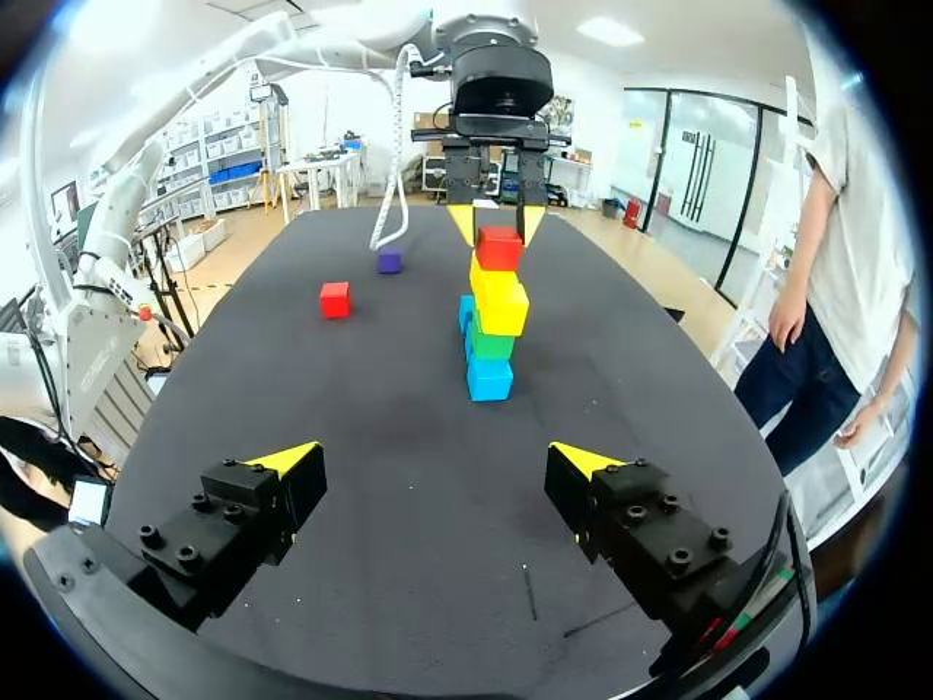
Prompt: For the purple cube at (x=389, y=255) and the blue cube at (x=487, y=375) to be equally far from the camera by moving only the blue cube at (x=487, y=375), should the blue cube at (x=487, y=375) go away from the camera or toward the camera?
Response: away from the camera

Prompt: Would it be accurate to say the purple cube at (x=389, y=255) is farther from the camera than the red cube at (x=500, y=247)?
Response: yes

